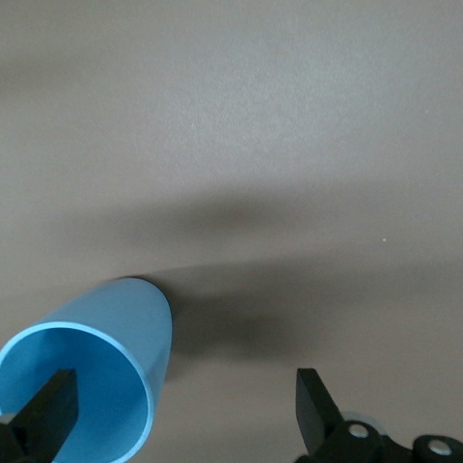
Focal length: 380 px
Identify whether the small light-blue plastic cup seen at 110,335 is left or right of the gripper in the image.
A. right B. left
B
